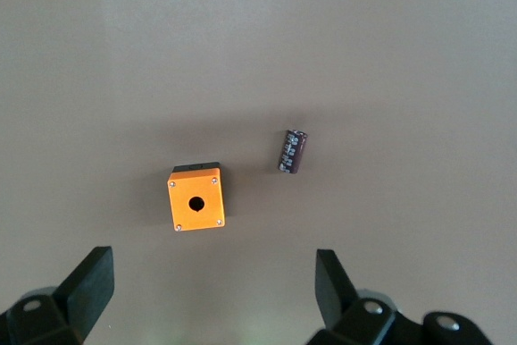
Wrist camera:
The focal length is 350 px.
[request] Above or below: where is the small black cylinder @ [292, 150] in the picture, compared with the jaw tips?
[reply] above
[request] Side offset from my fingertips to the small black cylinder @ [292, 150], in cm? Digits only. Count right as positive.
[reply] 9.1
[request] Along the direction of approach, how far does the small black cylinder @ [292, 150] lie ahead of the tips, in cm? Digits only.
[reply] 35.1
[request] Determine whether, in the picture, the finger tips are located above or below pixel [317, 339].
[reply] above
